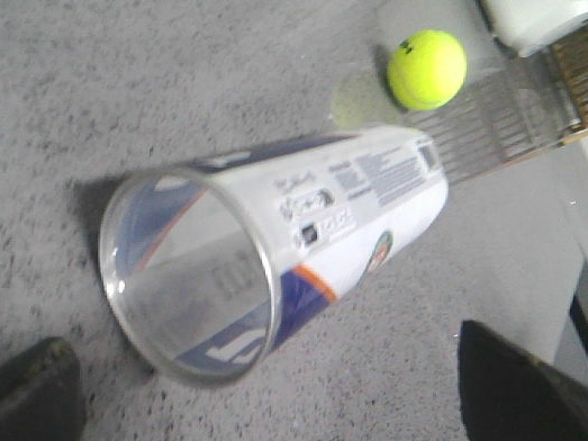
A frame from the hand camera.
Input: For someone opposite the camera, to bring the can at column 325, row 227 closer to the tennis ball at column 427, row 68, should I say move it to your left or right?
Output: left
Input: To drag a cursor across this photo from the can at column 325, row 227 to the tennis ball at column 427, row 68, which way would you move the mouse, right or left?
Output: right
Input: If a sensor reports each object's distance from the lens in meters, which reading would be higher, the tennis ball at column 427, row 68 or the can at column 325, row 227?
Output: the tennis ball
